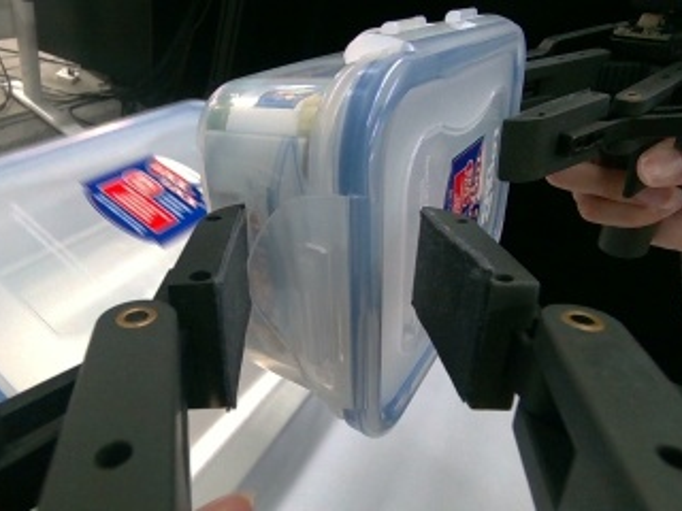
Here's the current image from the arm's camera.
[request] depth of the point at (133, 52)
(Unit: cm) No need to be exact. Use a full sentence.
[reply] The range from the camera to the point at (133, 52) is 161 centimeters.
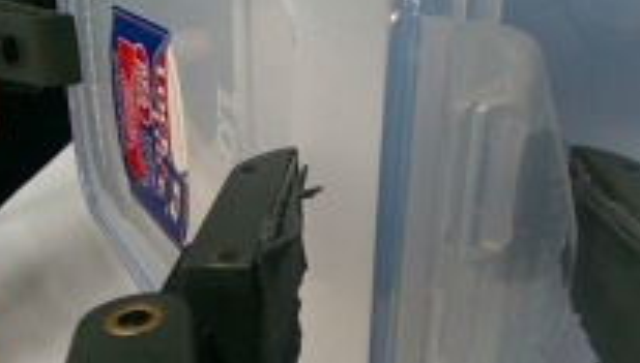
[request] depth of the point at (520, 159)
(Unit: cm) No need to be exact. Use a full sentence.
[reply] The range from the camera to the point at (520, 159) is 9 centimeters.
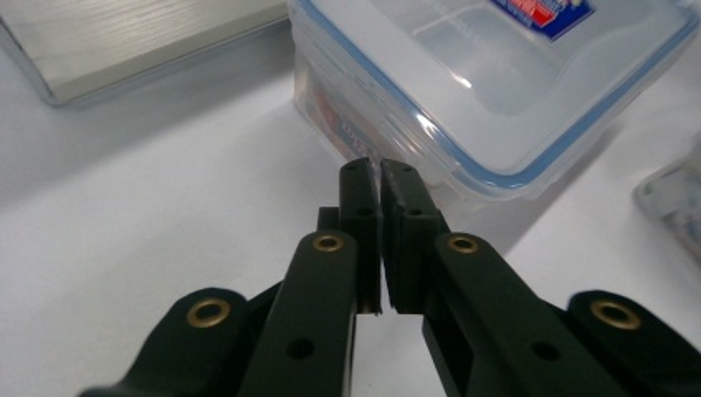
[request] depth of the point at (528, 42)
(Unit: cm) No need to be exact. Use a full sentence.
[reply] The range from the camera to the point at (528, 42) is 15 centimeters.
